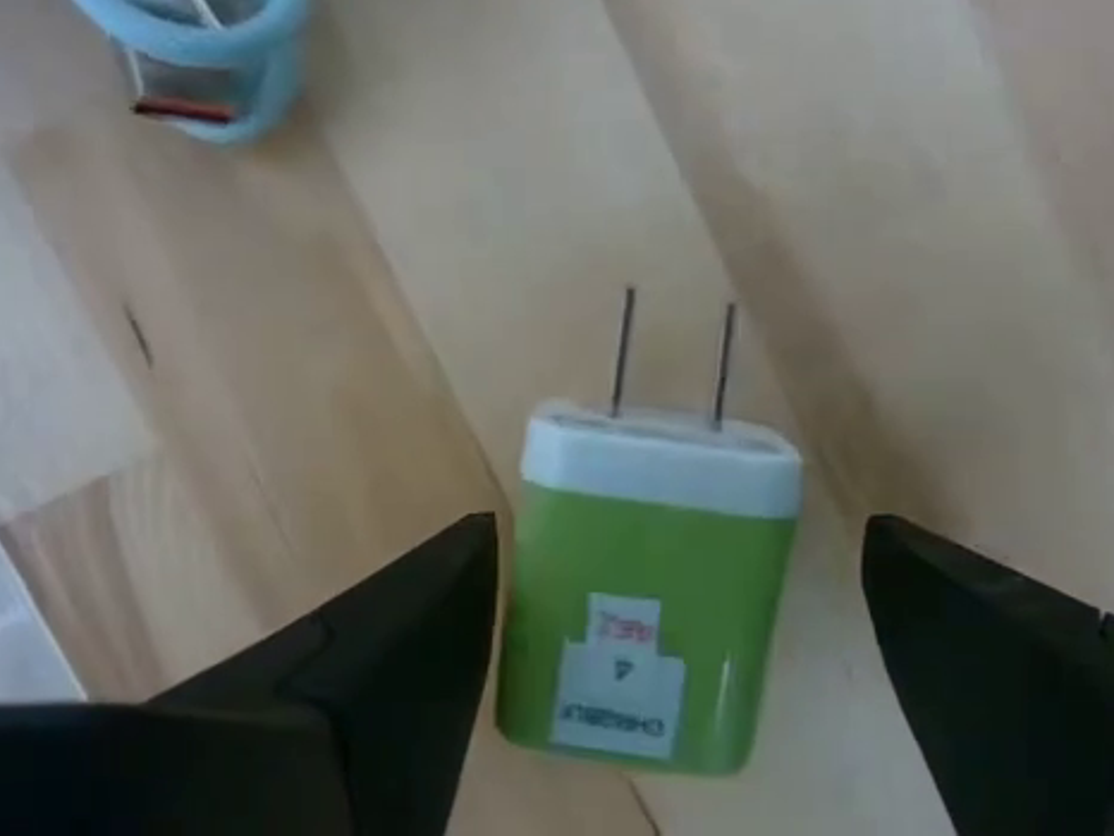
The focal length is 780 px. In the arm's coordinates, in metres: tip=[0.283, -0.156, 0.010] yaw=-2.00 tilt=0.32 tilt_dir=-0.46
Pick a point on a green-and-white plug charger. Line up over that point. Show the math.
Green-and-white plug charger: pixel (644, 603)
Going straight down, the gripper lands at: (685, 549)
Offset right in the image ~ -0.007 m
Offset up in the image ~ -0.003 m
Image right, in the arm's axes = (cos(yaw), sin(yaw)) = (cos(-2.00), sin(-2.00)) = (-0.416, -0.909)
Image up, in the arm's axes = (-sin(yaw), cos(yaw)) = (0.909, -0.416)
Move = offset right * image right + offset up * image up = -0.007 * (-0.416, -0.909) + (-0.003) * (0.909, -0.416) = (0.000, 0.008) m
Target = tip + move = (0.283, -0.156) + (0.000, 0.008) = (0.283, -0.148) m
Distance to move = sqrt(0.000**2 + 0.008**2) = 0.008 m
Lined up already (within 0.02 m)? 0.008 < 0.02, so yes
